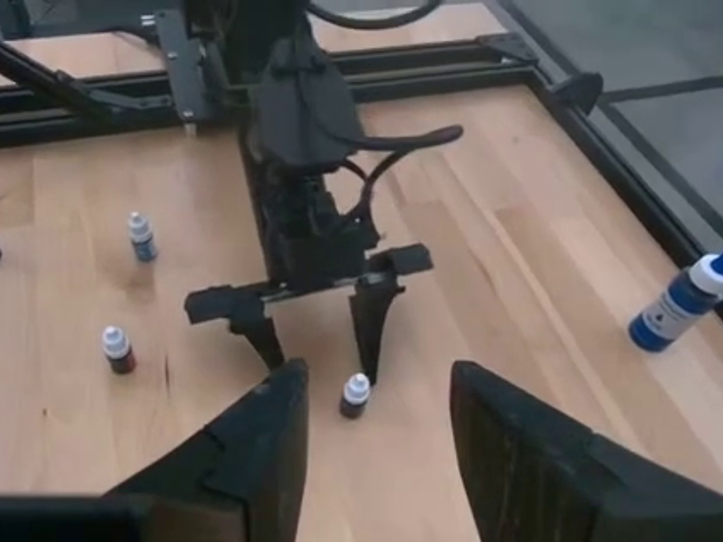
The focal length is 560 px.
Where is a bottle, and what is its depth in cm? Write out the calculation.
Position in the image: (696, 289)
Edges: (675, 277), (706, 311)
Span in the image = sqrt((706 - 675)^2 + (311 - 277)^2) = 46 px
Actual span: about 3.4 cm
Distance = focal length * actual span / span in the image = 560 * 3.4 / 46 = 41.4 cm
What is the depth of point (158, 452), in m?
0.39
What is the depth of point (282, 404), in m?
0.09
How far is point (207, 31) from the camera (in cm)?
50.1
